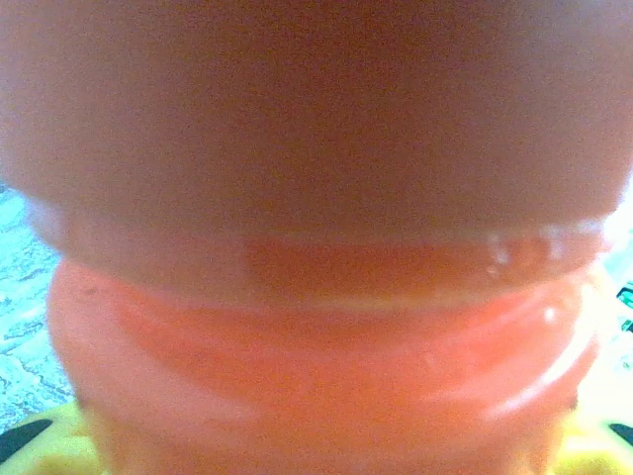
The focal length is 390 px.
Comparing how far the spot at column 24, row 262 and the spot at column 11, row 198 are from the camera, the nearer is the spot at column 24, row 262.
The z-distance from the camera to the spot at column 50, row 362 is 357mm.
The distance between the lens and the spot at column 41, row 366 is 350mm.
